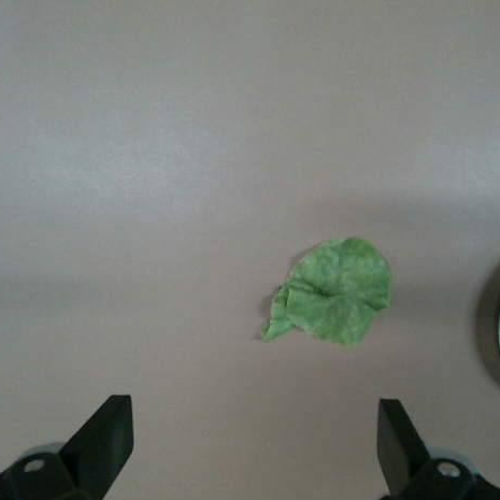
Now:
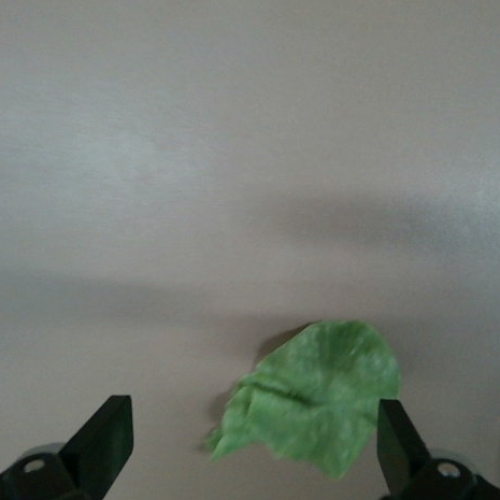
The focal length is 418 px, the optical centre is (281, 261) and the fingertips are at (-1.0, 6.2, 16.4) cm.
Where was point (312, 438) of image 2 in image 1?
[332, 319]
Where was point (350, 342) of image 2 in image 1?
[350, 251]
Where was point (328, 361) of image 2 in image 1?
[337, 265]
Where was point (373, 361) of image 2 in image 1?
[368, 262]
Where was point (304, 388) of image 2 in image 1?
[323, 286]
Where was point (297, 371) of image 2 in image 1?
[317, 274]
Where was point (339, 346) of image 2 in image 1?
[343, 254]
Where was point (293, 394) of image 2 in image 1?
[316, 291]
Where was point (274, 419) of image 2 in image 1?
[305, 308]
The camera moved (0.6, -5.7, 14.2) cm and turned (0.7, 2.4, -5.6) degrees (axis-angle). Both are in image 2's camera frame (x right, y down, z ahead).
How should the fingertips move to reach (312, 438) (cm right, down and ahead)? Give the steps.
Match in image 1: (332, 319)
Lens distortion: small
With the camera's turn undone = (332, 319) rotated by (-0.7, -2.4, 5.6) degrees = (308, 328)
Parallax in y = 328 − 438 = -110 px
Pixels from centre = 328 − 261 = 67 px
Depth = (focal length × move down − pixels from centre × move ahead) / parallax = (418 × (-5.7) − 67 × 14.2) / (-110) = (-2382.6 − 951.4) / (-110) = -3334 / (-110) = 30.3 cm
Right of the camera = (x − centre x) × depth / focal length = (312 − 281) × 30.3 / 418 = 2.2 cm
Down from the camera = (y − centre y) × depth / focal length = (438 − 261) × 30.3 / 418 = 12.8 cm
From the fingertips = (right, down, depth) − fingertips = (2.2, 12.8, 30.3) − (-1.0, 6.2, 16.4) = (3.2, 6.6, 13.9) cm
Between the fingers? no
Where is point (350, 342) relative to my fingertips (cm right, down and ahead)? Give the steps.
Match in image 1: (350, 251)
Lens distortion: small
With the camera's turn undone = (350, 251) rotated by (-0.7, -2.4, 5.6) degrees = (333, 262)
Parallax in y = 262 − 342 = -80 px
Pixels from centre = 262 − 261 = 1 px
Depth = (focal length × move down − pixels from centre × move ahead) / parallax = (418 × (-5.7) − 1 × 14.2) / (-80) = (-2382.6 − 14.2) / (-80) = -2396.8 / (-80) = 30.0 cm
Right of the camera = (x − centre x) × depth / focal length = (350 − 281) × 30.0 / 418 = 5.0 cm
Down from the camera = (y − centre y) × depth / focal length = (342 − 261) × 30.0 / 418 = 5.8 cm
From the fingertips = (right, down, depth) − fingertips = (5.0, 5.8, 30.0) − (-1.0, 6.2, 16.4) = (6.0, -0.4, 13.6) cm
Between the fingers? no
